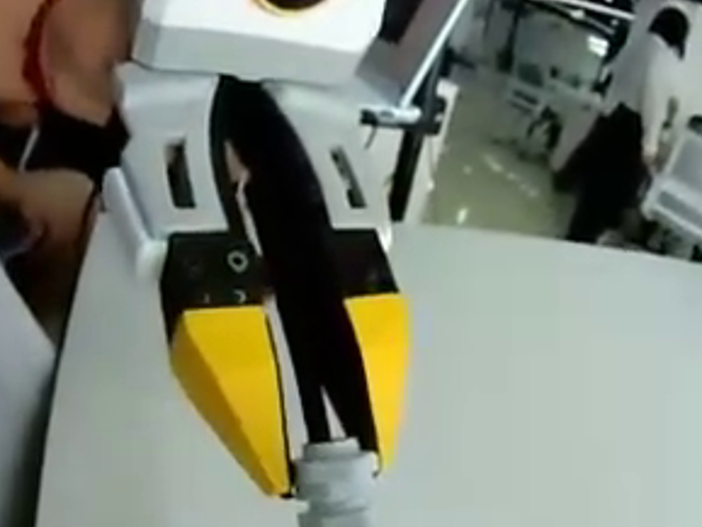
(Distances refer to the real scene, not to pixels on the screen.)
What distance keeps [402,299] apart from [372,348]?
0.065 ft

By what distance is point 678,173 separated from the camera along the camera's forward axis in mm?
2370

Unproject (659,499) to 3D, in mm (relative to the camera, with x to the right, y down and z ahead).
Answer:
(270, 188, 350)

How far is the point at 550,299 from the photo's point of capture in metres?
0.595

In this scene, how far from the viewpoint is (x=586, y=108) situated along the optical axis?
148.07 inches

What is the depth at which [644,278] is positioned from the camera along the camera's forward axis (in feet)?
2.479

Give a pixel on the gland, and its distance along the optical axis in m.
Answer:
(331,508), 0.112 m

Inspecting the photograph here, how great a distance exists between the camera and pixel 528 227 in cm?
302.2

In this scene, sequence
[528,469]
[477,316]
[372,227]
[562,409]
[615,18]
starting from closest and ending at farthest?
[372,227] → [528,469] → [562,409] → [477,316] → [615,18]

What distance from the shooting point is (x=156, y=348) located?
0.380 m

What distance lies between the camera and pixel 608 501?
1.113 feet

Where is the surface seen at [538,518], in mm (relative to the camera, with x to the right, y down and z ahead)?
(137, 174, 316)

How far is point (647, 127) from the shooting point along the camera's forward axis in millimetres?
2544

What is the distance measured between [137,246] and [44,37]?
0.448 feet

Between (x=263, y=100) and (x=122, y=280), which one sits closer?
(x=263, y=100)

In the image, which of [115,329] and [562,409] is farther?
[562,409]

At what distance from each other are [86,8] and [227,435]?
17.5cm

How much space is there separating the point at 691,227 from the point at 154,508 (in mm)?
2848
